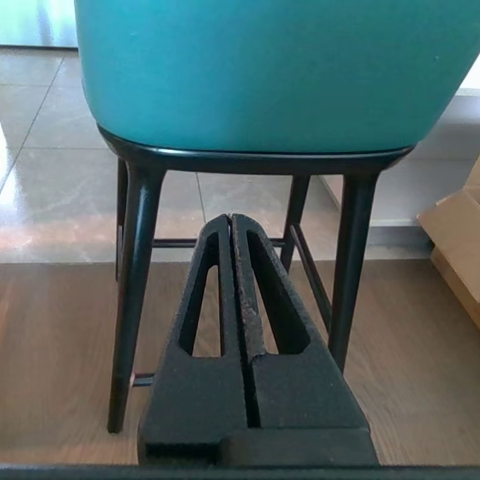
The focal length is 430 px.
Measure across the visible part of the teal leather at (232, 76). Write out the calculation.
Actual size ≈ 34.2 cm
Endpoints: (83, 76), (464, 76)
Size in the image = 464 - 83 = 381 px
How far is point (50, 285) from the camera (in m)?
1.01
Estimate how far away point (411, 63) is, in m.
0.35
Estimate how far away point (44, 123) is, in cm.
164.1
